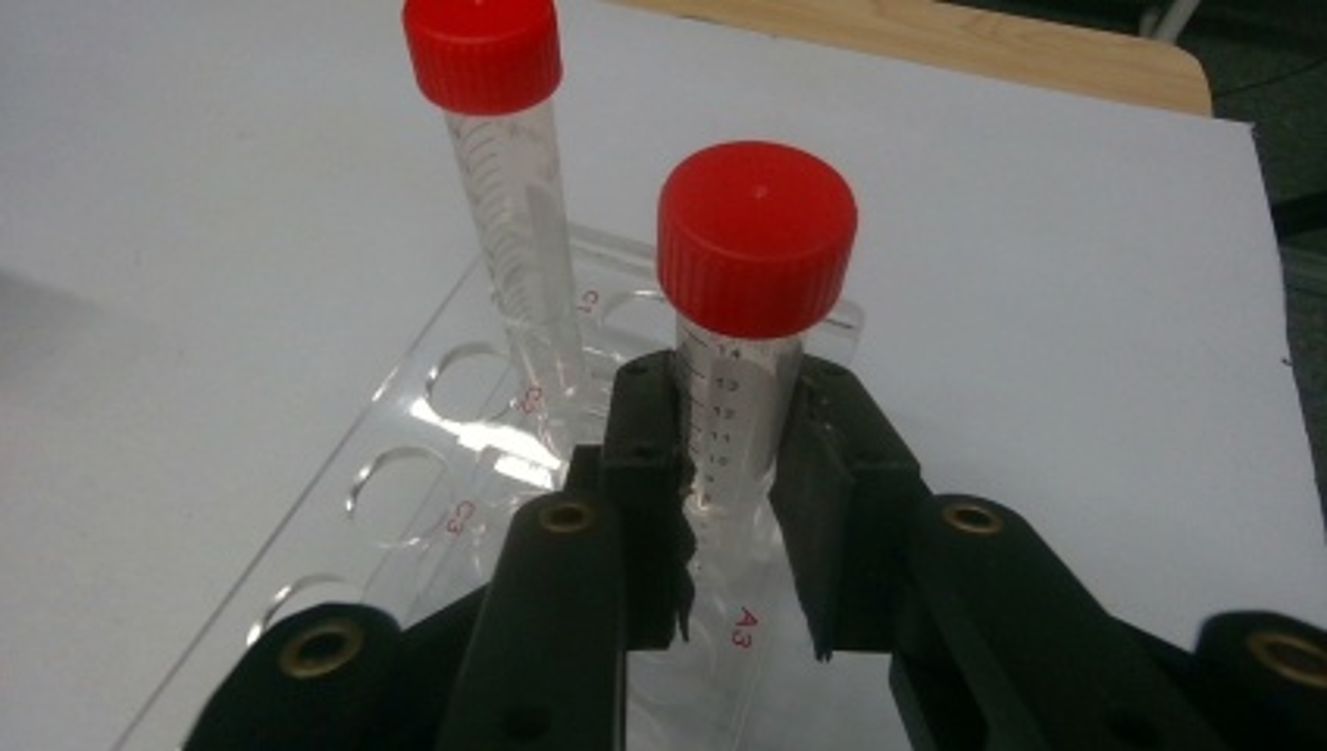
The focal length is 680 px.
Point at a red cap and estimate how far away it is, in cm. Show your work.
Position in the image: (758, 208)
Opposite edges: (658, 239), (852, 239)
Size in the image = 852 - 658 = 194 px
Actual size ~ 1.6 cm
Depth = focal length * actual size / size in the image = 680 * 1.6 / 194 = 5.6 cm
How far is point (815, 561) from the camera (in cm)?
8.2
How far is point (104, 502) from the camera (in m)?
0.187
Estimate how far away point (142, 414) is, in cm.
20.4
